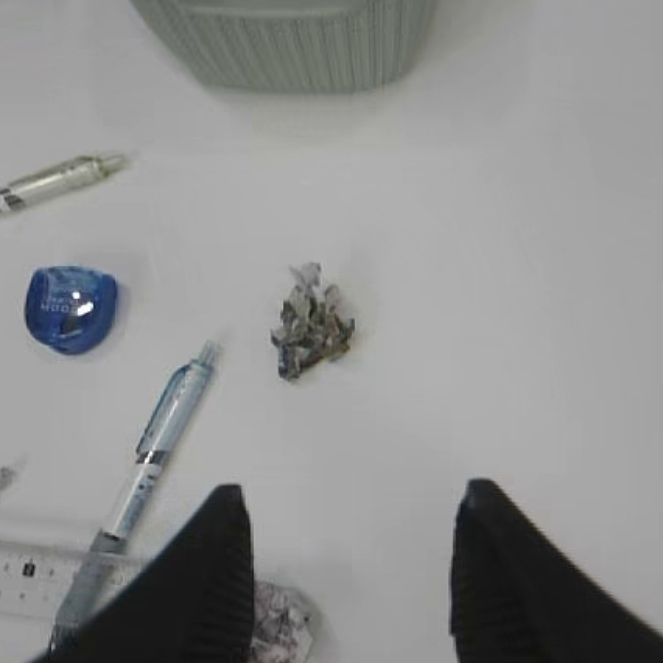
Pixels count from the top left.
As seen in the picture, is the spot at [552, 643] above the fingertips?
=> no
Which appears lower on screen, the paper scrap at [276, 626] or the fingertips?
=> the paper scrap at [276, 626]
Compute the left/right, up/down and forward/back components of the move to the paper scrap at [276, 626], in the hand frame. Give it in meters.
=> left: 0.026m; down: 0.156m; forward: 0.133m
